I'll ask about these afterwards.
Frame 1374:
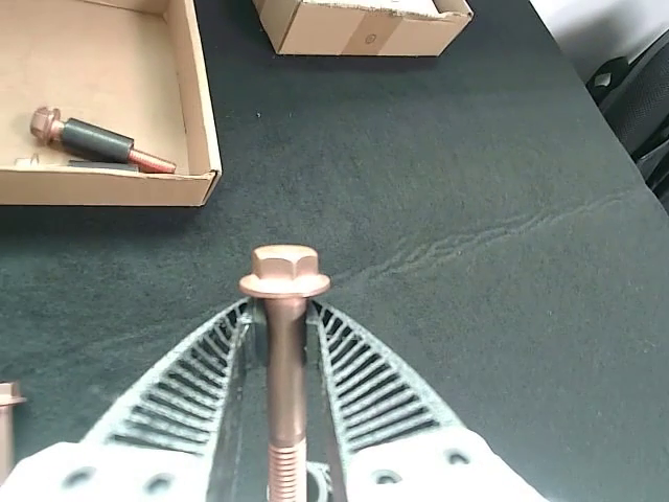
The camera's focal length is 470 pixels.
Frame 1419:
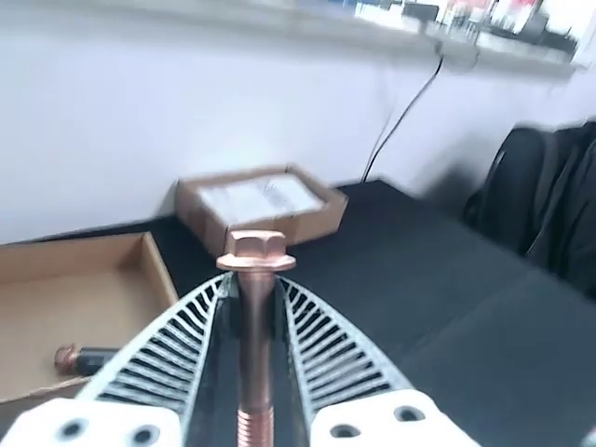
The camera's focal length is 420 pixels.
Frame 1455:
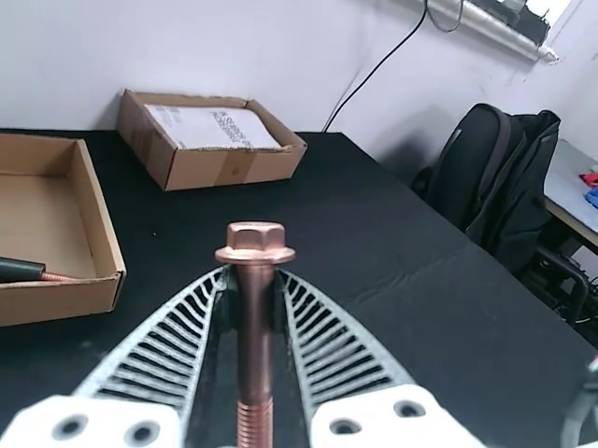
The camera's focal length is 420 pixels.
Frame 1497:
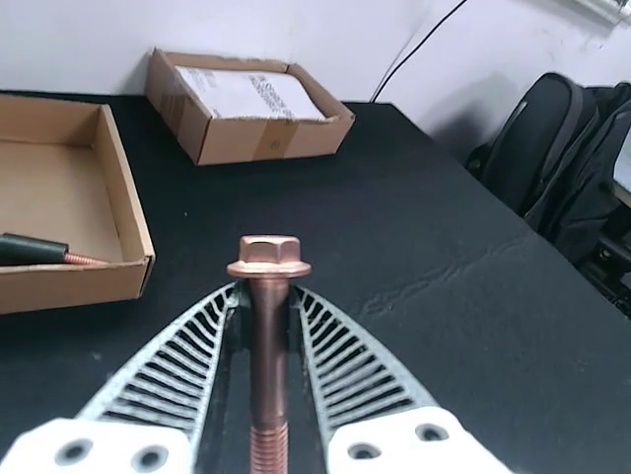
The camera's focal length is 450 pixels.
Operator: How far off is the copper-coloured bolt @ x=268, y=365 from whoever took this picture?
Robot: 12.7cm.
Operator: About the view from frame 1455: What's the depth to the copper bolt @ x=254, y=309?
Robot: 12.5cm.
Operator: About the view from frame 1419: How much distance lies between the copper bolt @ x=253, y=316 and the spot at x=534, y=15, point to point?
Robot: 117.9cm.
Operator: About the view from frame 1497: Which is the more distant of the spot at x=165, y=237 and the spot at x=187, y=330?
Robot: The spot at x=165, y=237.
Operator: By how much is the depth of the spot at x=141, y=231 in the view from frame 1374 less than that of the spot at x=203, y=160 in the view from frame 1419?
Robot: 35.2cm.
